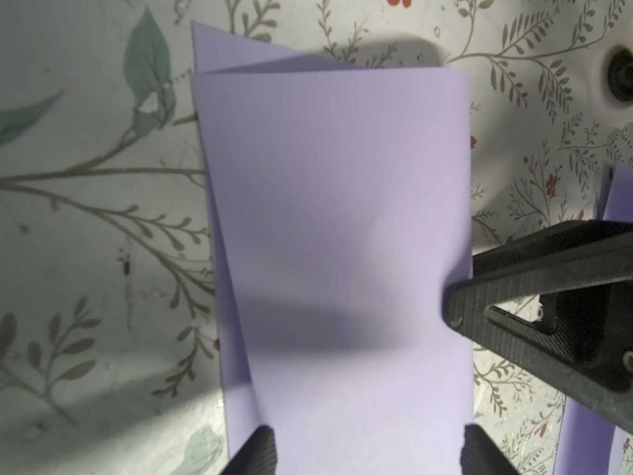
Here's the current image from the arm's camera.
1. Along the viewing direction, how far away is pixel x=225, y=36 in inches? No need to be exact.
Approximately 4 inches.
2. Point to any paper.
x=339, y=193
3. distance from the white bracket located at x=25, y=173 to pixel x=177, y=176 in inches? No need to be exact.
No white bracket in view.
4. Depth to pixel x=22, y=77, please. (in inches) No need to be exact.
Approximately 3 inches.
